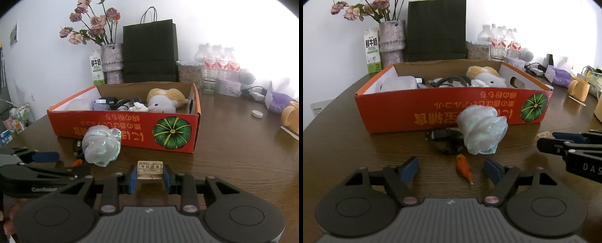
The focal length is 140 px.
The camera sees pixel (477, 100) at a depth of 19.0 centimeters.
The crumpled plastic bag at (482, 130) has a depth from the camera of 15.6 centimeters.
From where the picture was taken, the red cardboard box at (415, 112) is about 19.1 centimeters away.
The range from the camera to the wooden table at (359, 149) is 17.9 centimeters.
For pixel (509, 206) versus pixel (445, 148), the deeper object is pixel (445, 148).
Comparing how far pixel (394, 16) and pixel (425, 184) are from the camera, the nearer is pixel (425, 184).
